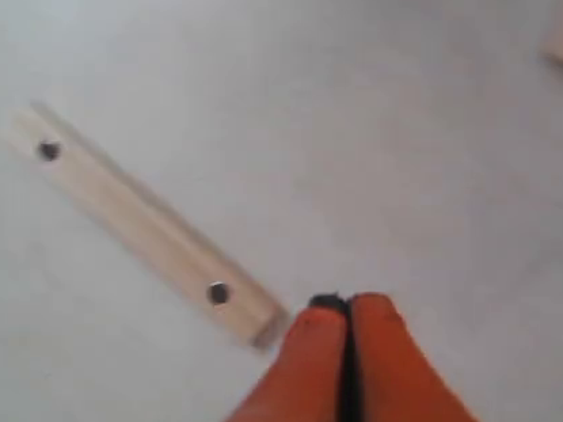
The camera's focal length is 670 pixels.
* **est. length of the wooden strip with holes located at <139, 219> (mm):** 116
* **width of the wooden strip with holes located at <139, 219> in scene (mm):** 19
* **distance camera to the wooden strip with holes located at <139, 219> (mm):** 228
